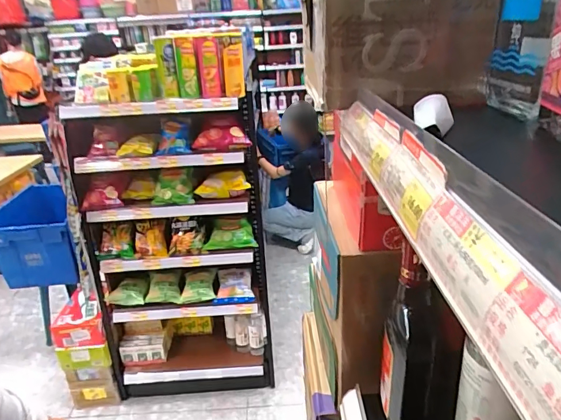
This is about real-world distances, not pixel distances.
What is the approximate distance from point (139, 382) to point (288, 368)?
0.67 m

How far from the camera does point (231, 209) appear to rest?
1.60 meters

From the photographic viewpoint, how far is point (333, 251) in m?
0.50

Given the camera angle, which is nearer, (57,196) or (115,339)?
(115,339)

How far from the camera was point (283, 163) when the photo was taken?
289.0cm

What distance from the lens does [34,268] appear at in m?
1.92

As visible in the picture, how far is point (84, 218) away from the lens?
1641 millimetres

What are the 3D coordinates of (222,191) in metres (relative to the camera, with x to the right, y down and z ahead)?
(-0.218, -0.068, 1.591)

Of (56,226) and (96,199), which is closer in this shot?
(96,199)

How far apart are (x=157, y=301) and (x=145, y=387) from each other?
385 millimetres

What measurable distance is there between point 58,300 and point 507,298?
2.82m

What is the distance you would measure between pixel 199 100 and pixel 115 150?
0.35 metres

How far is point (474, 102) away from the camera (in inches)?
15.49

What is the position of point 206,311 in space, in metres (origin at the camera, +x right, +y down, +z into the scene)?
(-0.307, 0.424, 1.772)

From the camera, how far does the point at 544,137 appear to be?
1.013 feet

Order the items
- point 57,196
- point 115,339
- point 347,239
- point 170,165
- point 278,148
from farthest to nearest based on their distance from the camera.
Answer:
point 278,148 → point 57,196 → point 115,339 → point 170,165 → point 347,239

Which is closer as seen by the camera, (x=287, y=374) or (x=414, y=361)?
(x=414, y=361)

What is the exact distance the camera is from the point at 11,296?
2477 mm

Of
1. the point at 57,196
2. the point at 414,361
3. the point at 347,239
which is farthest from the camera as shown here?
the point at 57,196

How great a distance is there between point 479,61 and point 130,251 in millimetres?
1519

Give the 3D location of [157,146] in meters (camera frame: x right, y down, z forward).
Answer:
(-0.434, -0.227, 1.510)

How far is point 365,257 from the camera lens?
1.585 ft

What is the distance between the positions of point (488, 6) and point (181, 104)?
3.890ft
